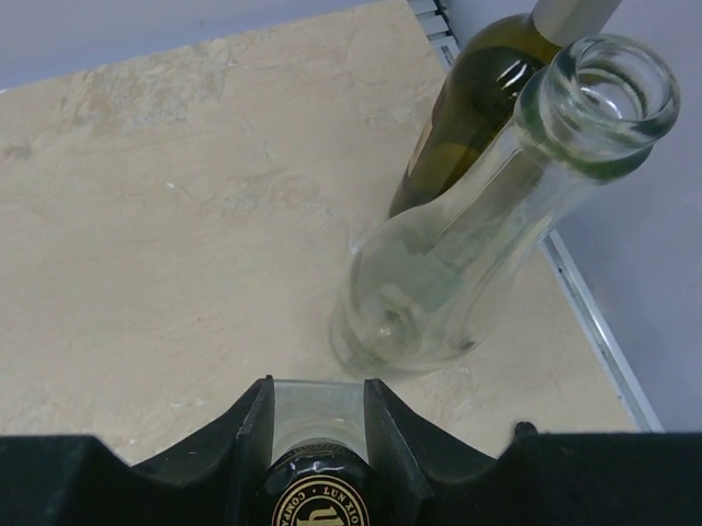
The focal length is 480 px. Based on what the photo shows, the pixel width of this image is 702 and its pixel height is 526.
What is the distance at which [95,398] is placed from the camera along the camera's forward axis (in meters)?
0.34

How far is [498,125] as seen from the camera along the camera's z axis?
0.779 ft

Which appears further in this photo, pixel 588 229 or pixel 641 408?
pixel 588 229

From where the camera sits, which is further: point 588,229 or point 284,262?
point 588,229

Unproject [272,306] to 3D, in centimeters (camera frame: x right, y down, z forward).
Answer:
(-6.4, 3.5, 38.3)

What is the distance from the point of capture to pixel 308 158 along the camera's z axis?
0.43m

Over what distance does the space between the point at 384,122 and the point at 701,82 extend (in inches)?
9.40

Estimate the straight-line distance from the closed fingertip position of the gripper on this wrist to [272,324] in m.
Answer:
0.24

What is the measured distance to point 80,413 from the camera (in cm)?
33.8

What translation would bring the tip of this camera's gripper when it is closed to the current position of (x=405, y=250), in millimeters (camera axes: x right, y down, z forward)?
(33, -43, 62)

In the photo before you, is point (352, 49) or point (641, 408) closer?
point (641, 408)

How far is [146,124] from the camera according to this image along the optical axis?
0.42 m

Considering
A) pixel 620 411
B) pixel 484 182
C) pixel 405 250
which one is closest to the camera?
pixel 484 182

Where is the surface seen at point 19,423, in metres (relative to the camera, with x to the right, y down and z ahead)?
(-0.242, 0.117, 0.330)

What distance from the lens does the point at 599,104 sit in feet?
0.35

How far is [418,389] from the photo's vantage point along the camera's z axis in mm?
375

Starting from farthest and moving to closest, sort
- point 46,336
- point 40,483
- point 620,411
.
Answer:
point 620,411, point 46,336, point 40,483

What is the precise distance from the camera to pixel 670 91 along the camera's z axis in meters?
0.10

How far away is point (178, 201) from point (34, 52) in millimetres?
190

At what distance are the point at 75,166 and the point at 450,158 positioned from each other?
323 mm

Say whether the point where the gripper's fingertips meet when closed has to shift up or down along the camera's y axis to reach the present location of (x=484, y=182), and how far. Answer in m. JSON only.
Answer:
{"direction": "up", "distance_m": 0.061}

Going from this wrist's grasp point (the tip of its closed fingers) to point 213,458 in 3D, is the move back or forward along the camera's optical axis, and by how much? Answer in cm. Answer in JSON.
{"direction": "back", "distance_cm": 6.9}

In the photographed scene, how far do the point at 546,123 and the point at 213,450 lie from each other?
0.10m

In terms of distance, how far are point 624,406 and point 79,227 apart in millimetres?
475

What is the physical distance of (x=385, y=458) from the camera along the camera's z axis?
0.09 metres

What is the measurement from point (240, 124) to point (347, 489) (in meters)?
0.40

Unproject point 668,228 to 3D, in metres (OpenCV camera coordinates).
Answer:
(0.241, -0.026, 0.371)
